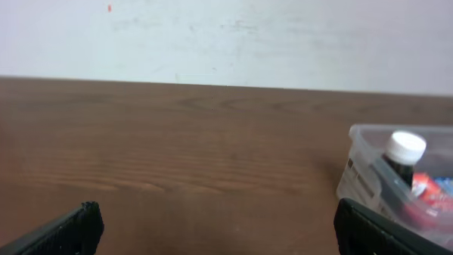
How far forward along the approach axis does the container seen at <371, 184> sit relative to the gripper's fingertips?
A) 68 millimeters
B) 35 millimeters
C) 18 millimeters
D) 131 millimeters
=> D) 131 millimeters
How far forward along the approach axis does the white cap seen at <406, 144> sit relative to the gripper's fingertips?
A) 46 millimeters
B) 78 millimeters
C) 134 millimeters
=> C) 134 millimeters
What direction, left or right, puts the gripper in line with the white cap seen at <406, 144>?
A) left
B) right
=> B) right
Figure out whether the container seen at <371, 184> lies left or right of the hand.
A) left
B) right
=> B) right
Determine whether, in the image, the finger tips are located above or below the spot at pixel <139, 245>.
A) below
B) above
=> B) above
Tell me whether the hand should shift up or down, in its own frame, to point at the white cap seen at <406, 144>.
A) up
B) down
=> B) down
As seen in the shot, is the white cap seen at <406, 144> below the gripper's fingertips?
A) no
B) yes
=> A) no
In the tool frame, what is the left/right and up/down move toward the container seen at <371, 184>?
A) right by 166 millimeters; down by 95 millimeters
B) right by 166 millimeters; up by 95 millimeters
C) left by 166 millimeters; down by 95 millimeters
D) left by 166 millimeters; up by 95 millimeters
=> A) right by 166 millimeters; down by 95 millimeters
